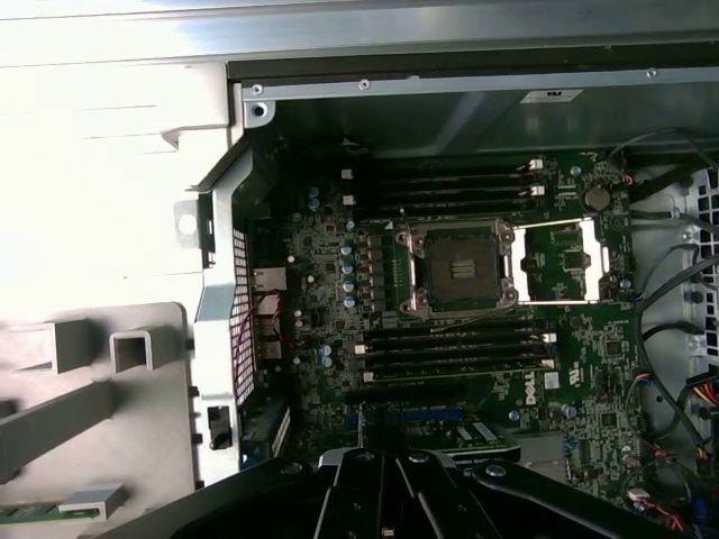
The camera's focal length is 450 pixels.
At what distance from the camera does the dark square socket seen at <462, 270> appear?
I'd estimate 35.7 centimeters.

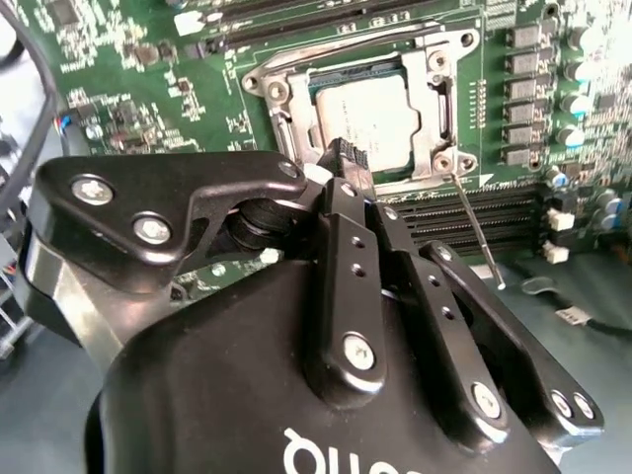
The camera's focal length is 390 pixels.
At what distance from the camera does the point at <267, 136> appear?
I'd estimate 19.6 centimeters.

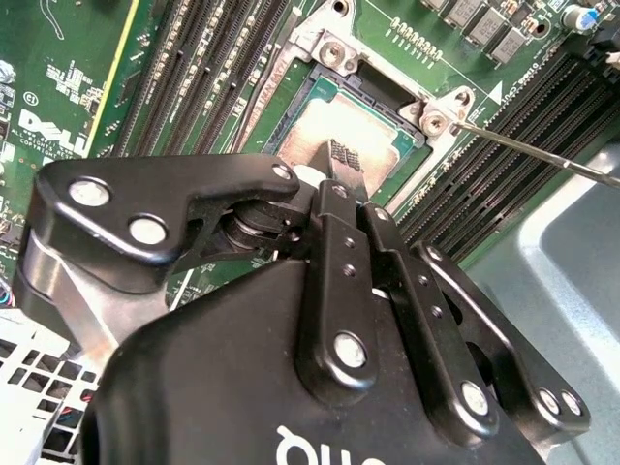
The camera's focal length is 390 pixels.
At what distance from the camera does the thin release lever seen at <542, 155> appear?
I'd estimate 11.1 centimeters.

